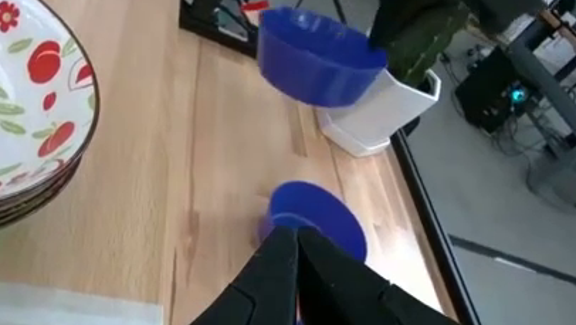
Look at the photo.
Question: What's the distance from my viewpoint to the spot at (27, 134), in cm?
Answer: 18.8 centimetres, roughly.

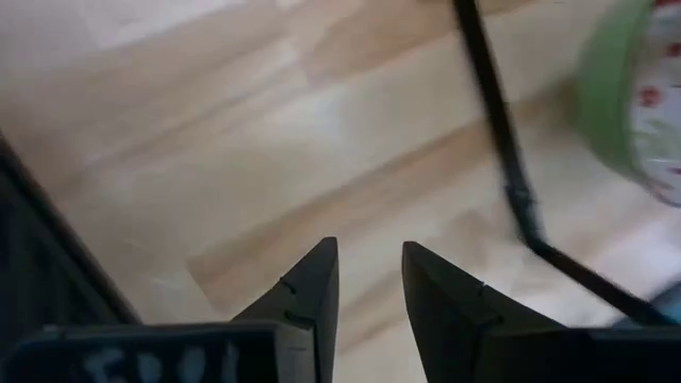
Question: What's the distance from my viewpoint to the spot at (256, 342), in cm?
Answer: 3.6 centimetres, roughly.

